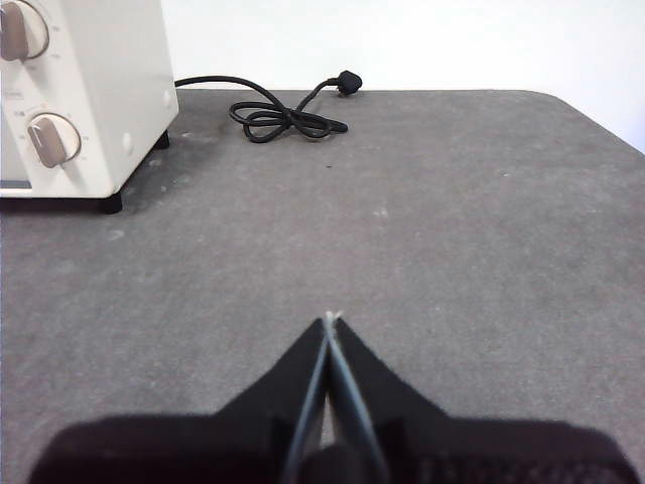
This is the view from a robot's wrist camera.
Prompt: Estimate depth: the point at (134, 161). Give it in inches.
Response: 16.0 inches

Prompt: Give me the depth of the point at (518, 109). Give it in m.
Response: 0.675 meters

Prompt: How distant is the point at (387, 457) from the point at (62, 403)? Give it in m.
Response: 0.237 meters

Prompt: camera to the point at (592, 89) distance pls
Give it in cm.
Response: 73.7 centimeters

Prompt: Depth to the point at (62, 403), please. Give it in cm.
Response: 24.1 centimeters

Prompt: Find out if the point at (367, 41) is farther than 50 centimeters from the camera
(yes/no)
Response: yes

